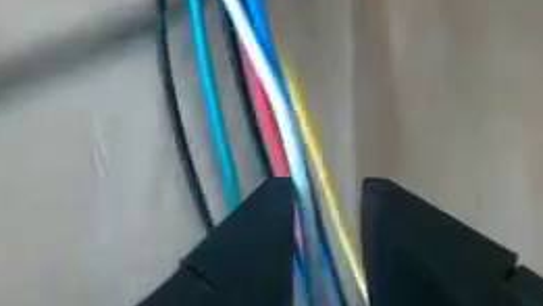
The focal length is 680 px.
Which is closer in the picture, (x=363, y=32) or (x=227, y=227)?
(x=227, y=227)

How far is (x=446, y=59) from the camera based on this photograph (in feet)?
0.529

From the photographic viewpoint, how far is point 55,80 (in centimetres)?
13.5

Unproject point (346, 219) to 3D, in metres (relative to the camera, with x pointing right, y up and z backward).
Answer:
(0.015, -0.013, -0.140)

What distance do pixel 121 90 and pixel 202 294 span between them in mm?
80

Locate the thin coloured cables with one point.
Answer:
[238, 23]

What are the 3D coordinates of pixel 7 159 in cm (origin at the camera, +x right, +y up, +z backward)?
(-5.1, -0.1, -12.9)

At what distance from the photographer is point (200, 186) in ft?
0.450

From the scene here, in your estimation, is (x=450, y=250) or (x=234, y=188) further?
(x=234, y=188)

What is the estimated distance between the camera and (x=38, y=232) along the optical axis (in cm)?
12.7

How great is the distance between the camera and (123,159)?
0.135 meters

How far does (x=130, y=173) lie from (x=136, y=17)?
1.35 inches

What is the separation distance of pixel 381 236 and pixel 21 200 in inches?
2.83

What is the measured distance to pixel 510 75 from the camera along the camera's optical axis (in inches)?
6.48

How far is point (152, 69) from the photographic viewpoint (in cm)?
14.1

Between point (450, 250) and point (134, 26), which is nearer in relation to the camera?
point (450, 250)

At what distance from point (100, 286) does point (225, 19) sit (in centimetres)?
6.1

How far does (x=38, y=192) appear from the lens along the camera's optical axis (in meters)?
0.129
